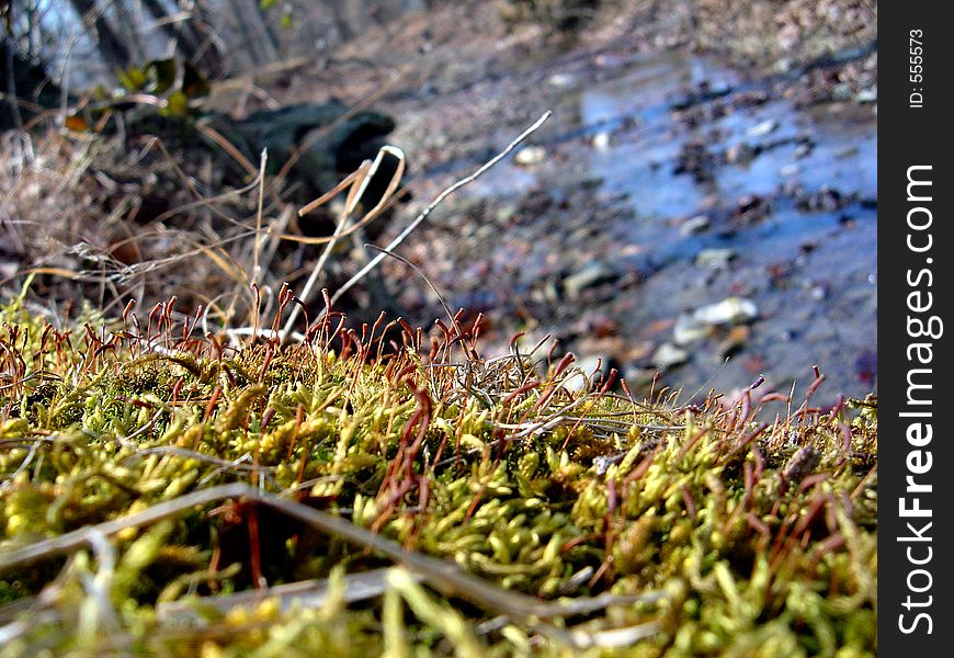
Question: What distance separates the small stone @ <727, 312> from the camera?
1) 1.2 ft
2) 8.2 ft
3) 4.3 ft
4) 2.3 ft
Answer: 3

